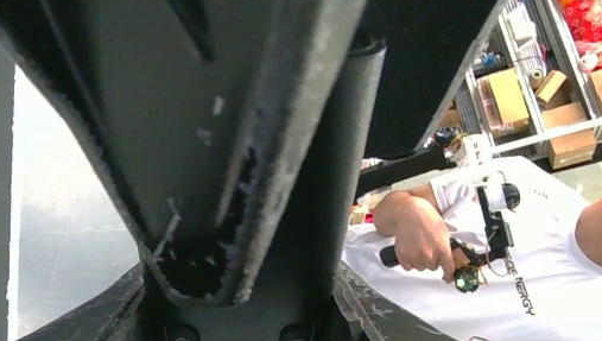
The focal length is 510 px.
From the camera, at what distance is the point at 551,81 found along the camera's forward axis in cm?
362.3

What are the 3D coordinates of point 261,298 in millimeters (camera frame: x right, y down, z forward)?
(-8, 25, 99)

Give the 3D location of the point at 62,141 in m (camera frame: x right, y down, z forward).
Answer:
(-0.237, -0.029, 0.488)

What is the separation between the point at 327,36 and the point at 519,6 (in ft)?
13.992

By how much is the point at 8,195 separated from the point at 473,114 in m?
3.653

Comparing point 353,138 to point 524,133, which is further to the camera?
point 524,133

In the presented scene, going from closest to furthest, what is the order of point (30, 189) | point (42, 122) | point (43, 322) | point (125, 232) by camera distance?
point (43, 322), point (30, 189), point (42, 122), point (125, 232)

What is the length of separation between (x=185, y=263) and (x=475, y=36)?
51 mm

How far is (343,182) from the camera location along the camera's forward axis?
0.283 feet

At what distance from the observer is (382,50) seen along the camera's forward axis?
0.076 meters

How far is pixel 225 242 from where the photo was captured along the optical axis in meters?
0.059

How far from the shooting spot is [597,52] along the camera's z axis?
11.687ft

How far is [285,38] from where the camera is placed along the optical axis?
1.72 inches

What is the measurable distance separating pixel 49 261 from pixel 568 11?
158.01 inches

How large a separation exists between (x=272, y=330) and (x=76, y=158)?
0.455 meters

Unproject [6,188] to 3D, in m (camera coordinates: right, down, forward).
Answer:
(-0.250, 0.015, 0.410)

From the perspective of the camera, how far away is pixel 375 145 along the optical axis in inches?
4.15

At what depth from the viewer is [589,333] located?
0.869 meters

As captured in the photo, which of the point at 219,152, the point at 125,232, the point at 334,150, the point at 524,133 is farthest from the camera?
the point at 524,133

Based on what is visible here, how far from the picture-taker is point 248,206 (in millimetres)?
54

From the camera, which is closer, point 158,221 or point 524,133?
point 158,221

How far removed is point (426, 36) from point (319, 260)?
4.4cm

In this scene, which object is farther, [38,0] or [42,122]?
[42,122]
